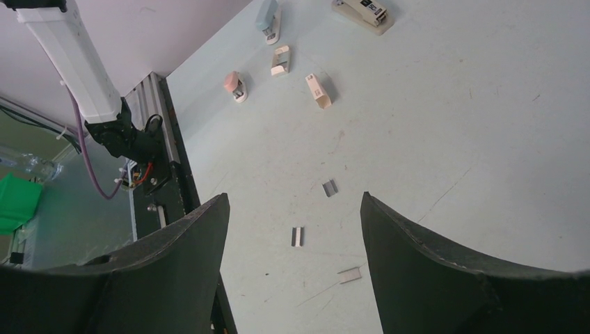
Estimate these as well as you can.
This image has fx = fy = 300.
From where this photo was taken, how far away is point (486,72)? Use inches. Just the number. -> 15.0
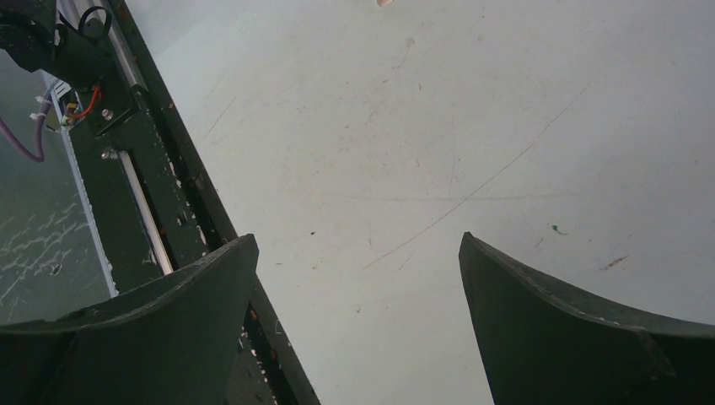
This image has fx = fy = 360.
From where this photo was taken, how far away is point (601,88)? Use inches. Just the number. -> 12.6
